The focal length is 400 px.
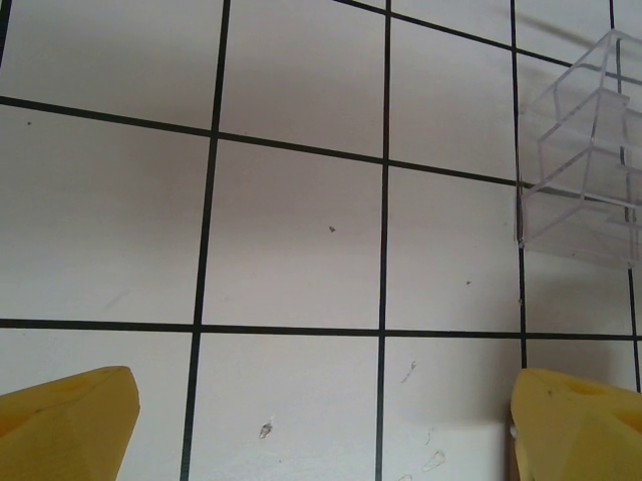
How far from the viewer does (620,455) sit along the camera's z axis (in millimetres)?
62

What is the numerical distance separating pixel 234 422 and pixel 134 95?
6.72 inches

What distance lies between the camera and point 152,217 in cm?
19.4

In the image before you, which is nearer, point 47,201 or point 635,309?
point 47,201

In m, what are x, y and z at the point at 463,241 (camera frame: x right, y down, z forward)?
(0.090, -0.001, 0.247)

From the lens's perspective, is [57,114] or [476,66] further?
[476,66]

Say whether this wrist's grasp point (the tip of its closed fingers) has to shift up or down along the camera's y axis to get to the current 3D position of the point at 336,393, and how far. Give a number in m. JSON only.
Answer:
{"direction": "down", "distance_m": 0.046}

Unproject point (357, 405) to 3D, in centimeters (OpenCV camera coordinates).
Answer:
(2.1, 8.8, 21.3)

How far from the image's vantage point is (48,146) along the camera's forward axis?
18.5cm

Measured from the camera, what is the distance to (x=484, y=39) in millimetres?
274

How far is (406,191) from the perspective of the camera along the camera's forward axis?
240 mm

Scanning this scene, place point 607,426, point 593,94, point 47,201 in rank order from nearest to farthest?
1. point 607,426
2. point 47,201
3. point 593,94

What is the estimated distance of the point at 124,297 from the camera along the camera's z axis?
0.610 ft

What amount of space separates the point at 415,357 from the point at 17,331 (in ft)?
0.647

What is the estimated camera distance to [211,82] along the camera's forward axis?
21.2 cm

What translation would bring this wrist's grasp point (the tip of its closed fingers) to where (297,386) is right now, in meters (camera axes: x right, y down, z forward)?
(-0.013, 0.040, 0.111)

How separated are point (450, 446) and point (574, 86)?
0.271 m

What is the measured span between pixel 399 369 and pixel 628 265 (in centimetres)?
20.0

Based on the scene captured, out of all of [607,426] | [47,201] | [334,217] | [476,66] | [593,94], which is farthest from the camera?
[593,94]

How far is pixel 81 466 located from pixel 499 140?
27.8 cm

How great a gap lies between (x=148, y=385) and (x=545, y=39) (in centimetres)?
34.7

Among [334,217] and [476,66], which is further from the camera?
[476,66]

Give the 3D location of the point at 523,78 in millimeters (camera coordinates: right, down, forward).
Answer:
(145, -117, 280)

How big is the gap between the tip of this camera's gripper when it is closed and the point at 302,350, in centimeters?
11.7

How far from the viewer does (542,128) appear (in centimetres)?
28.0

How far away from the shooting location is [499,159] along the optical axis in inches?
10.41

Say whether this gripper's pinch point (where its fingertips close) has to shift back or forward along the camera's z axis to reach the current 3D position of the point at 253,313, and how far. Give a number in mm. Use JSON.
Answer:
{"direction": "forward", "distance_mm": 109}
